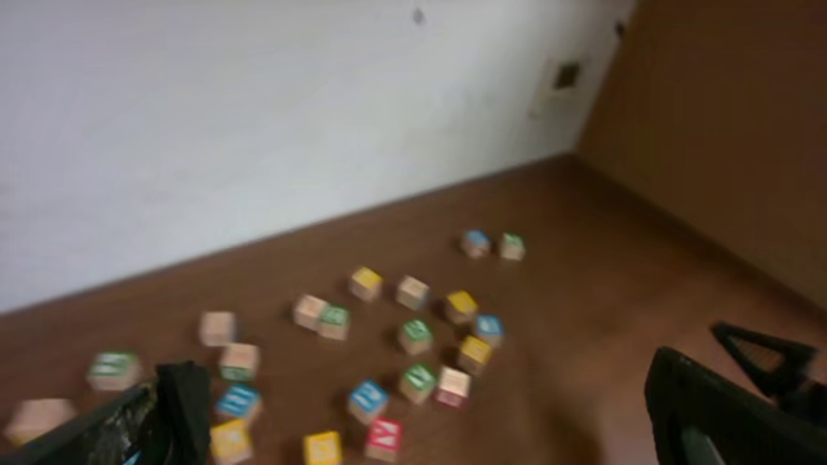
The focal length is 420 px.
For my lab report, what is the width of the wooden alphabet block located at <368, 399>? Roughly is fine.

39 mm.

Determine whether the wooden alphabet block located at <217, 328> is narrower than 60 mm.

Yes.

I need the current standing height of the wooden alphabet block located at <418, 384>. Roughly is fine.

31 mm.

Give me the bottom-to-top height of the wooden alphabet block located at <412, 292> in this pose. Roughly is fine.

32 mm.

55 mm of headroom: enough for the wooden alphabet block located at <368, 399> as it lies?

Yes.

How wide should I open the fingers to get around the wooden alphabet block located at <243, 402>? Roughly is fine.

40 mm.

